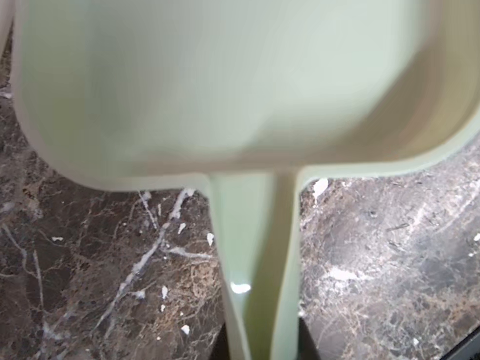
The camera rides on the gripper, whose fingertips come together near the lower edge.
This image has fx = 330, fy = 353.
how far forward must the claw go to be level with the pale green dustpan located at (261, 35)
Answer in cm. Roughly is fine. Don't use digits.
Five centimetres

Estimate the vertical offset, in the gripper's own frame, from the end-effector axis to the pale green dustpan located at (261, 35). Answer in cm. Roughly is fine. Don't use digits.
Up seven centimetres

